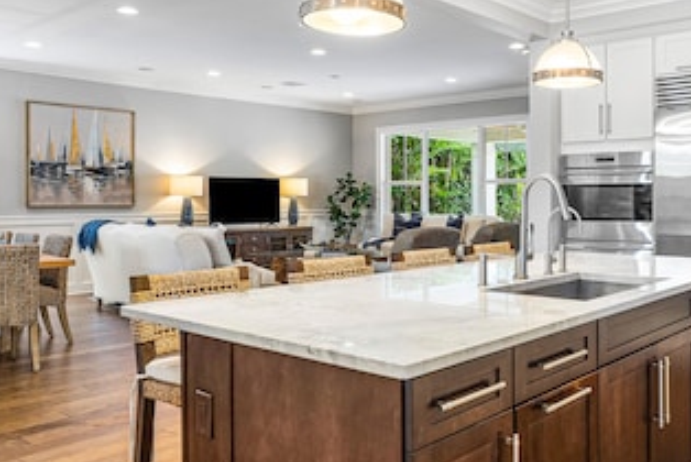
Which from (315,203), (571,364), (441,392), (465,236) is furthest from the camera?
(315,203)

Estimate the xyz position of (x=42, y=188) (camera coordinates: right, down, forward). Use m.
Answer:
(-3.30, -0.49, 8.58)

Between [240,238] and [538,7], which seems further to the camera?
[240,238]

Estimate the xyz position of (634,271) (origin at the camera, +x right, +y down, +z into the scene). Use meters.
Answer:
(1.20, 0.17, 2.82)

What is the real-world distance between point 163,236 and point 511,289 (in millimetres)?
5124

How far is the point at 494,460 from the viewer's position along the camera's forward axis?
5.33 ft

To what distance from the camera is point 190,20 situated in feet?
20.5

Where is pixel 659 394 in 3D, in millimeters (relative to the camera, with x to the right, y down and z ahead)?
(1057, 554, 2292)

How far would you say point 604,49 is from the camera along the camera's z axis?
4899mm

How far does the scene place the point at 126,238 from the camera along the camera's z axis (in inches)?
282

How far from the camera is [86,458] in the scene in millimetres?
3483

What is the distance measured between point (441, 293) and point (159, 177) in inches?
305

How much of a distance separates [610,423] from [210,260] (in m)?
5.53

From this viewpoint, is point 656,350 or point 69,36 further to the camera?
point 69,36

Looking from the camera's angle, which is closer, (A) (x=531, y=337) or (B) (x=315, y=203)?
(A) (x=531, y=337)

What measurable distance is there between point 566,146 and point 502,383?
3875 mm

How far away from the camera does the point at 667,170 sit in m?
4.54

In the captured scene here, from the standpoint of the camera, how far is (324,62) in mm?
7900

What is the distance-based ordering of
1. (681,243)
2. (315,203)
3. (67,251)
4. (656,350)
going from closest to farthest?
(656,350) → (681,243) → (67,251) → (315,203)

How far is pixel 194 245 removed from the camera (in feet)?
23.2

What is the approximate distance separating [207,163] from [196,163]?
0.16 m

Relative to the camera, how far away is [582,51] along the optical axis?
3175 millimetres

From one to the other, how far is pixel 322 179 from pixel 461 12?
22.7ft
